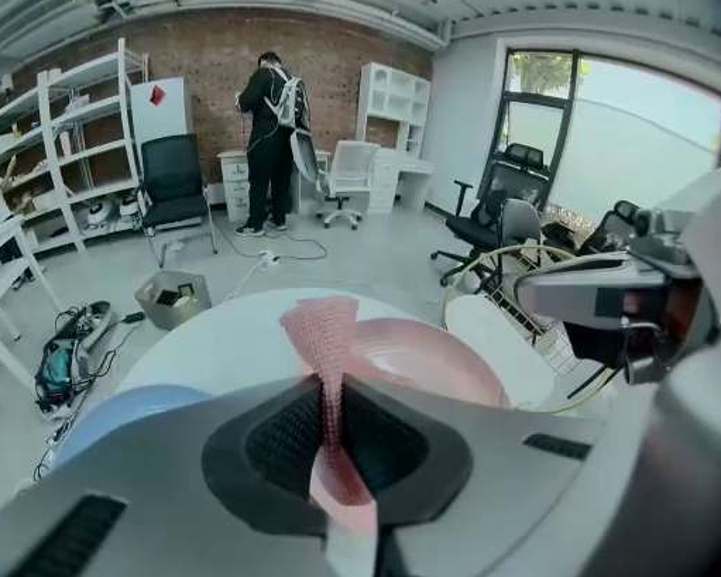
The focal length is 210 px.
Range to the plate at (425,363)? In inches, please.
Maybe 11.4 inches.

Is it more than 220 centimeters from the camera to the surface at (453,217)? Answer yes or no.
No

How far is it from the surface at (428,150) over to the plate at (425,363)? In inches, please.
It's about 135.2 inches.

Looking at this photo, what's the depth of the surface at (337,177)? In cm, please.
About 179.4 centimeters.

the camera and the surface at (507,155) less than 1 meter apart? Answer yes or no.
No

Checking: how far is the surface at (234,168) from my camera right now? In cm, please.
Maybe 164.4 centimeters.

